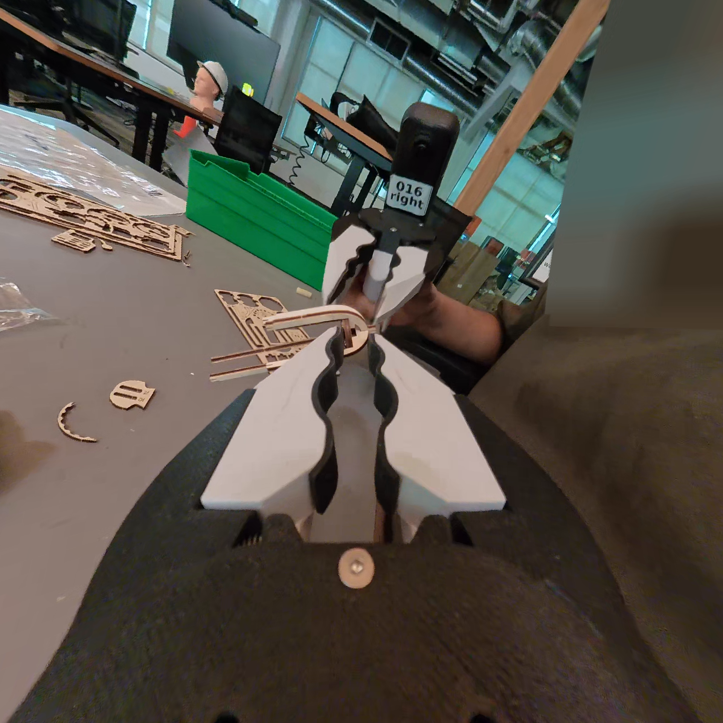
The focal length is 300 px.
Is distance camera to the green bin seen at (254, 223) smaller than 40 in? (yes/no)
Yes.
In three-dimensional space, how far apart are the grey table seen at (156, 313) and the wooden fork-shaped assembly seen at (313, 314)?
9.1 in.
Is it the wooden fork-shaped assembly seen at (313, 314) or the grey table seen at (156, 313) that's closer to the camera?
The wooden fork-shaped assembly.
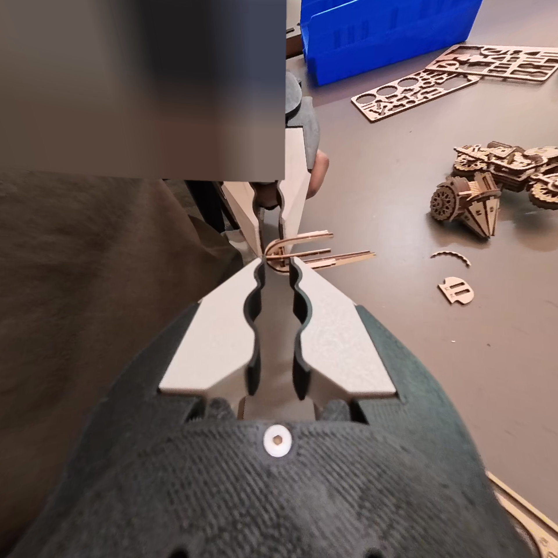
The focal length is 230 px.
Is distance camera to the blue bin seen at (386, 36) smaller than 30 in? (yes/no)
Yes.
In three-dimensional space, how far apart are the spot at pixel (52, 397) and the blue bin seen at (386, 36)?
25.7 in.
Is it the spot at pixel (132, 349) or the spot at pixel (375, 274) that's closer to the camera?
The spot at pixel (132, 349).
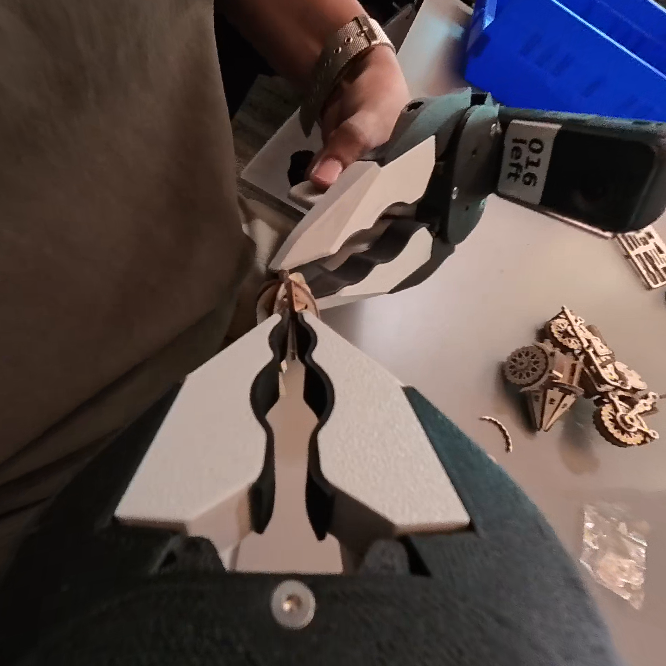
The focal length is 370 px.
Is distance camera to the grey table seen at (427, 358) smaller than 5.2 in? (yes/no)
No.
In three-dimensional space, how far apart are the grey table seen at (427, 358) and the plastic bag seen at (615, 547)?
7.8 in.
Is it the plastic bag seen at (615, 547) or the spot at pixel (136, 225) that's closer to the camera?
The spot at pixel (136, 225).
